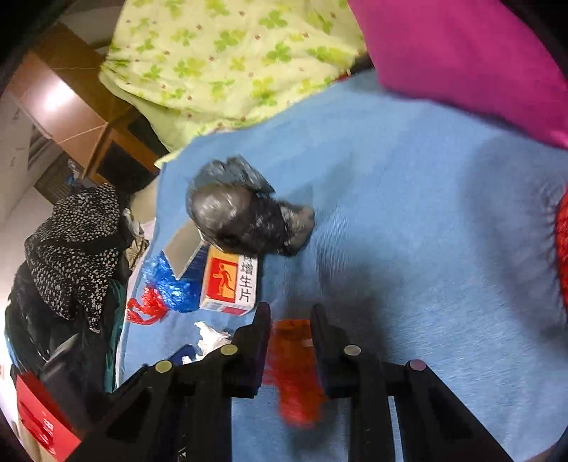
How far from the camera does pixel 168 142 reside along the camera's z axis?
0.854m

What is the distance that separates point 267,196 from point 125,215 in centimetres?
80.3

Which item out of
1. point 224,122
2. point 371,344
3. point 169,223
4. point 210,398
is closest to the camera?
point 210,398

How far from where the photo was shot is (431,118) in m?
0.202

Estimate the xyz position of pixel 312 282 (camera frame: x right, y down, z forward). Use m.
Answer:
(0.023, 0.029, 0.197)

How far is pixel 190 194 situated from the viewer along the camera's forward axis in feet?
0.621

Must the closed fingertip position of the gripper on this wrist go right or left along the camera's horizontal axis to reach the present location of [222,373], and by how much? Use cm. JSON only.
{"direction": "left", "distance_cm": 2.4}

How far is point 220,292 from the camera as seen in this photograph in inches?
7.29

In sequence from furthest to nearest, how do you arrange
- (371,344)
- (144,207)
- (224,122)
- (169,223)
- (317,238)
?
1. (144,207)
2. (224,122)
3. (169,223)
4. (317,238)
5. (371,344)

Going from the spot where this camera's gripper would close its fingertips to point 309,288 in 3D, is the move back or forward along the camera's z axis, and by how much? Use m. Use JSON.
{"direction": "forward", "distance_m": 0.067}

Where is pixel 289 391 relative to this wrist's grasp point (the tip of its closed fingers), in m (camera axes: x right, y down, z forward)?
(0.000, 0.079, 0.023)

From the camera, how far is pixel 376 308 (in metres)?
0.155

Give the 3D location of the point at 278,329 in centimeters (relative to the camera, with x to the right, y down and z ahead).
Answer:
(-0.8, 6.9, 18.2)

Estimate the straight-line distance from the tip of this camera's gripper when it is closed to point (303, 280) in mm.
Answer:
77

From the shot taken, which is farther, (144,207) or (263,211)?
(144,207)

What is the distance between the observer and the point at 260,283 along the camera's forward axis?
9.14 inches

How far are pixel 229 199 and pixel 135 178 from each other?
103.8cm

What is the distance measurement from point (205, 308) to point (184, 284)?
0.268 ft

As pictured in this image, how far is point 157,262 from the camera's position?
0.287 m

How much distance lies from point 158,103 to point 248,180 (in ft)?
2.840

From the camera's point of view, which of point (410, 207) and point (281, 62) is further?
point (281, 62)

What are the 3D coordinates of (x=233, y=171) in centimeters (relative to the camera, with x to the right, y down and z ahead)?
(-5.0, -7.4, 19.0)

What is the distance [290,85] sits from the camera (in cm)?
56.5

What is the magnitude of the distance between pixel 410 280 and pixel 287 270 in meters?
0.119

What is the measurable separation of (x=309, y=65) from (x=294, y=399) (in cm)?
82.2

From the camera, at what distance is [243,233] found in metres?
0.186
